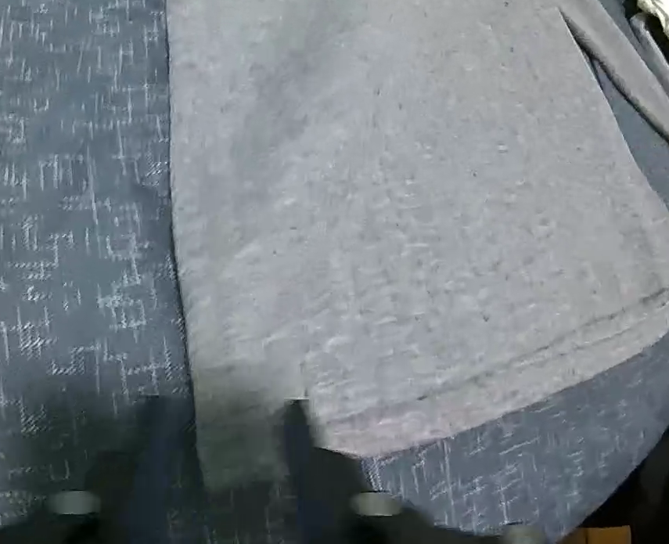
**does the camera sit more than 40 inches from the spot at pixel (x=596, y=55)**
no

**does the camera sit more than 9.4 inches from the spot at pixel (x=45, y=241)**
no

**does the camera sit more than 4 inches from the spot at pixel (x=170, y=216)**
yes

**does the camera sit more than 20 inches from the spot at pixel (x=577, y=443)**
no

